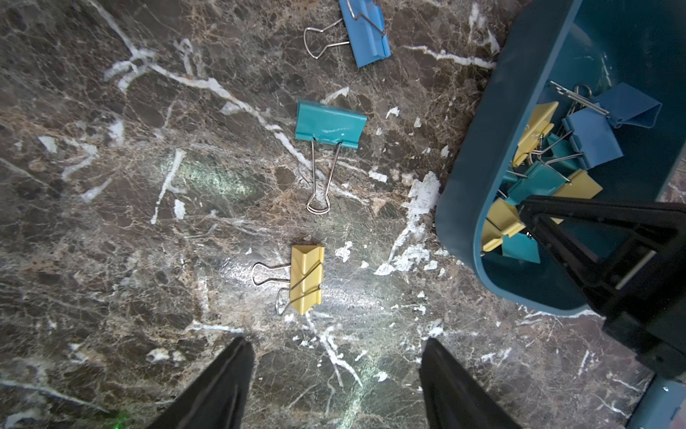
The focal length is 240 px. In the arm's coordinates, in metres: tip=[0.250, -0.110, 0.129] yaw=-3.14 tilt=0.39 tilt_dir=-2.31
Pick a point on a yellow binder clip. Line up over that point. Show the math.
Yellow binder clip: pixel (306, 265)
Spot straight below the gripper: (301, 260)
Gap right in the image ≈ 0.003 m
Gap up in the image ≈ -0.005 m
Image right, in the arm's axes = (cos(yaw), sin(yaw)) = (cos(-3.14), sin(-3.14)) = (-1.000, -0.002)
Image up, in the arm's axes = (-sin(yaw), cos(yaw)) = (0.002, -1.000)
Move = gap right × image right + gap up × image up = 0.003 × (-1.000, -0.002) + (-0.005) × (0.002, -1.000) = (-0.003, 0.005) m
Target = tip + move = (0.250, -0.110) + (-0.003, 0.005) = (0.247, -0.105) m
Distance to move = √((-0.003)² + 0.005²) = 0.006 m
Lined up already (within 0.02 m)? 0.006 < 0.02, so yes
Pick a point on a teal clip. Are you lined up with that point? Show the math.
Teal clip: pixel (327, 124)
Spot straight below the gripper: (301, 260)
Gap right in the image ≈ 0.022 m
Gap up in the image ≈ 0.096 m
Image right, in the arm's axes = (cos(yaw), sin(yaw)) = (cos(-3.14), sin(-3.14)) = (-1.000, -0.002)
Image up, in the arm's axes = (-sin(yaw), cos(yaw)) = (0.002, -1.000)
Move = gap right × image right + gap up × image up = 0.022 × (-1.000, -0.002) + 0.096 × (0.002, -1.000) = (-0.022, -0.096) m
Target = tip + move = (0.250, -0.110) + (-0.022, -0.096) = (0.228, -0.206) m
Distance to move = √((-0.022)² + (-0.096)²) = 0.098 m
Lined up (within 0.02 m)? 0.098 ≥ 0.02, so no
